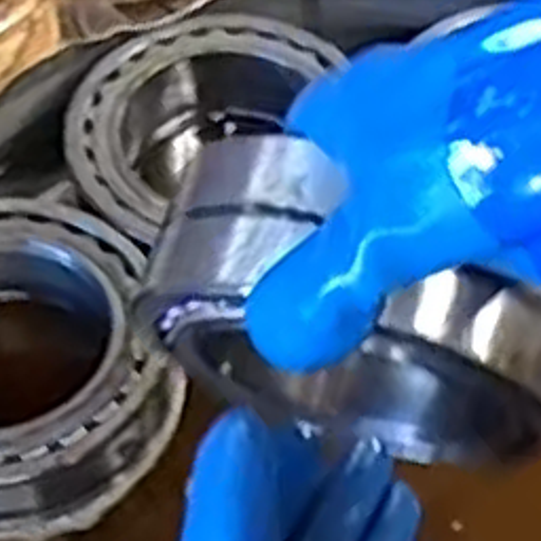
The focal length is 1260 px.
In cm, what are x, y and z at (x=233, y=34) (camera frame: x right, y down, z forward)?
(-2.0, -13.0, 72.7)

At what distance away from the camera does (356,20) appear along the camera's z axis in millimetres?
774

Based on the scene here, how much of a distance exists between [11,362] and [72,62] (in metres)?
0.175

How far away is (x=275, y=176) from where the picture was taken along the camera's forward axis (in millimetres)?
436

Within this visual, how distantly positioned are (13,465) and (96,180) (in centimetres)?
16.7

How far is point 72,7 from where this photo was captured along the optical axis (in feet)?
3.942

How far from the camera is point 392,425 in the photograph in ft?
1.697

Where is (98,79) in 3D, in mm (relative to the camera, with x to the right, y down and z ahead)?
(-94, -104, 721)

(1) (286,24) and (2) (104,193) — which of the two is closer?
(2) (104,193)

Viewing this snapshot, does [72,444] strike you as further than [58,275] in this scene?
No

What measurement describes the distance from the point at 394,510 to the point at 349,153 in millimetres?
144

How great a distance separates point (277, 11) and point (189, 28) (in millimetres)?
64

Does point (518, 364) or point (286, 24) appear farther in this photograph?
point (286, 24)

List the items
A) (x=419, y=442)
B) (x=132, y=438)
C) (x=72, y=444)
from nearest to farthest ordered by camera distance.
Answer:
(x=419, y=442)
(x=72, y=444)
(x=132, y=438)

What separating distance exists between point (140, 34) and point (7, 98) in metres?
0.082

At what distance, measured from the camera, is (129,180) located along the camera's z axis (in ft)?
2.201

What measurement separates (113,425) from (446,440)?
0.161 metres

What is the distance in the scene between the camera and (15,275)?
644mm

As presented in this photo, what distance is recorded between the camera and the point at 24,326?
67.1 cm

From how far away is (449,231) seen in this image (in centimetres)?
36.4

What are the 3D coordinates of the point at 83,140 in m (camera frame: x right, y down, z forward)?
(-0.098, -0.068, 0.692)

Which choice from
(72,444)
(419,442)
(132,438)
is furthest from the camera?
(132,438)

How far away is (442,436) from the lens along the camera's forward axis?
1.708 ft
